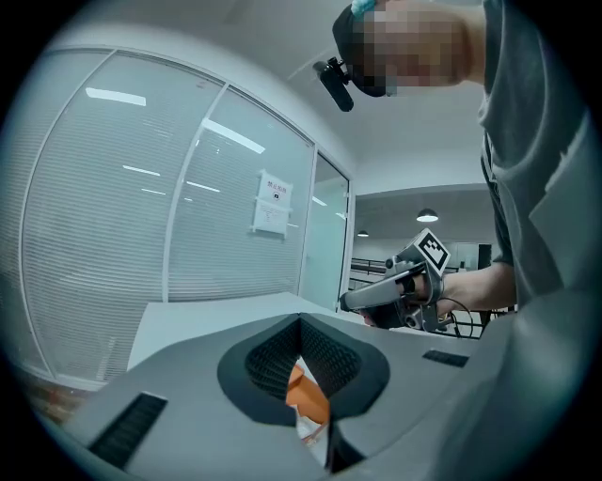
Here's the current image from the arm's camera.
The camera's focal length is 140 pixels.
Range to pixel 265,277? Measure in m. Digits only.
1.10
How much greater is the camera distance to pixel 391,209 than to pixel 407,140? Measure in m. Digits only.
2.70
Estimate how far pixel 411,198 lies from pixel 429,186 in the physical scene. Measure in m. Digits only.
2.61
